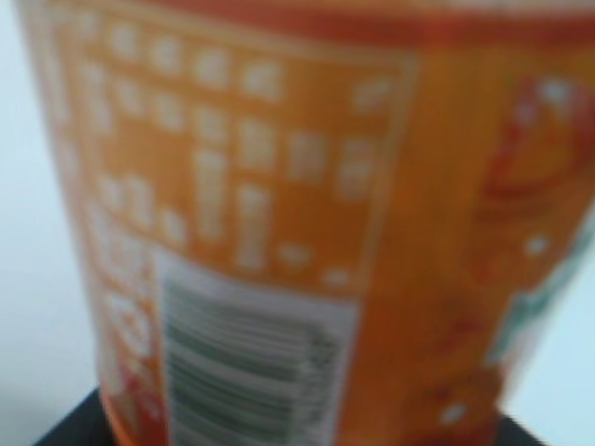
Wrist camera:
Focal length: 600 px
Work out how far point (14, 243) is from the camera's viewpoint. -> Approx. 21.6 cm
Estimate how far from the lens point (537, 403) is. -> Approx. 19.0 cm
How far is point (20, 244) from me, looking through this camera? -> Approx. 21.6 cm
